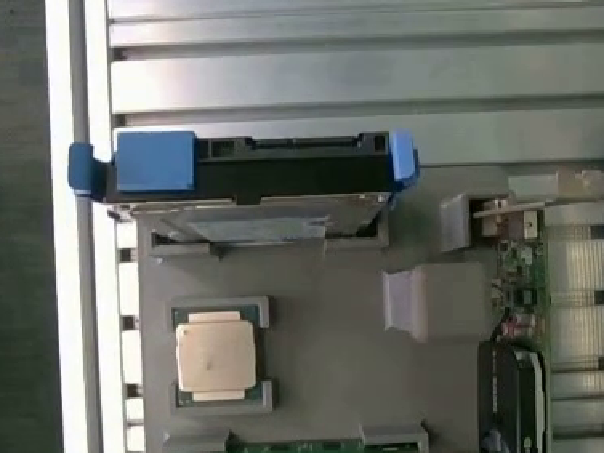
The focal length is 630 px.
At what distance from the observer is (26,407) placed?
3.886 feet

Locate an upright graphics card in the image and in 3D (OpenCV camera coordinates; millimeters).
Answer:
(516, 429), at (100, 95, 284)

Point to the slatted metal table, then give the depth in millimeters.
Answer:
(372, 12), 389 millimeters

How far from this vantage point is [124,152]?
0.714 ft

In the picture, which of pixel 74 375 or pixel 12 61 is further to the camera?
pixel 12 61

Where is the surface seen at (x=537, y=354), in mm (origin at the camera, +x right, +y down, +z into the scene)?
(111, 60, 289)

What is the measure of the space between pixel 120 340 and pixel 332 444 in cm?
13.8

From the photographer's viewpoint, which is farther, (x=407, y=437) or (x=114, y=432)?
(x=114, y=432)

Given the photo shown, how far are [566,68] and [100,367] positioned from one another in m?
0.332

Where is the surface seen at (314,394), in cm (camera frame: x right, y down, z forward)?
(0.7, 9.7, 35.7)

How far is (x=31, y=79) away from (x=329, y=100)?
105.4cm

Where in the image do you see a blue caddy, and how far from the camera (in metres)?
(247,172), 0.221 metres

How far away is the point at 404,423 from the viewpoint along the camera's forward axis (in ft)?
1.162

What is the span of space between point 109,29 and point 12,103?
98.4cm

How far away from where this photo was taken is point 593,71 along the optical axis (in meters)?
0.383

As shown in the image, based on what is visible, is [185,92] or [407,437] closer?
[407,437]

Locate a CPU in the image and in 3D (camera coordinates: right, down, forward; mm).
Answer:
(212, 359), at (-49, 74, 346)

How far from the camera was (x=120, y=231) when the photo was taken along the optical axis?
0.376 m

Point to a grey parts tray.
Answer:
[326, 365]

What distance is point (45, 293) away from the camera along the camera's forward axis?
3.971ft

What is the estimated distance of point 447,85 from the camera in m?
0.384

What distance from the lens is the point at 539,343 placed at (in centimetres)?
29.0
